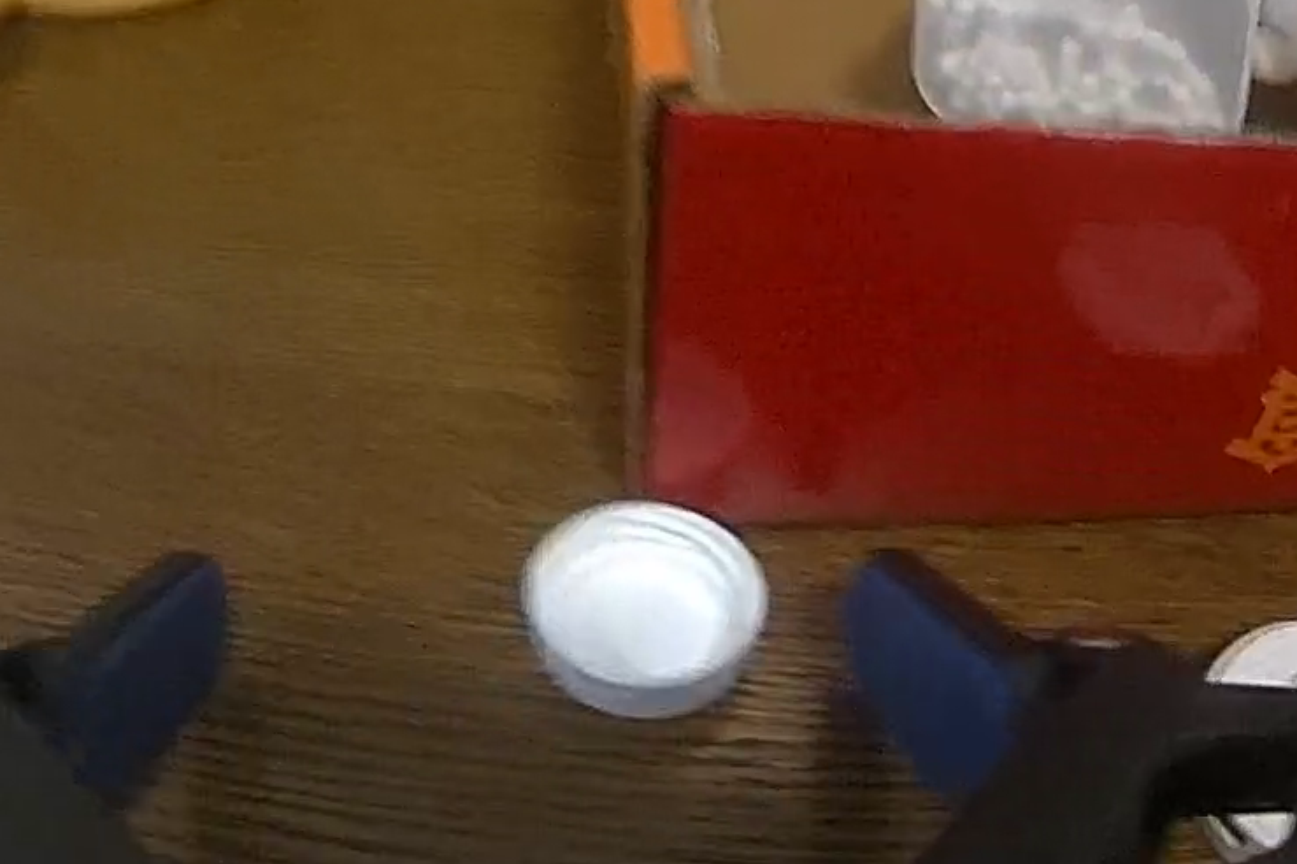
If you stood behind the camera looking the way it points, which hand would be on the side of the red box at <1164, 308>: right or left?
right
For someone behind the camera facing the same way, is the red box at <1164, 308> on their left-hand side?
no
